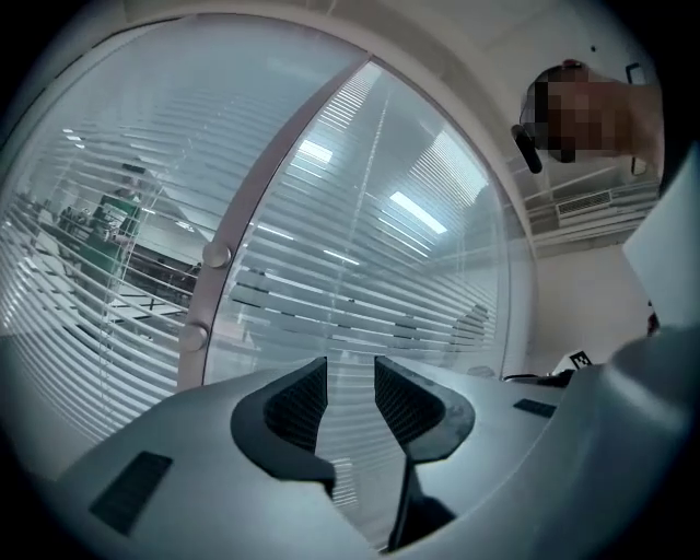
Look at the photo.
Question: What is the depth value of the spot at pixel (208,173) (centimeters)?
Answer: 14.6cm.

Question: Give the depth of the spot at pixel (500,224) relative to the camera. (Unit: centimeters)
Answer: 63.7cm.

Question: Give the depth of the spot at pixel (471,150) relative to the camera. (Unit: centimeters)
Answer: 61.0cm.

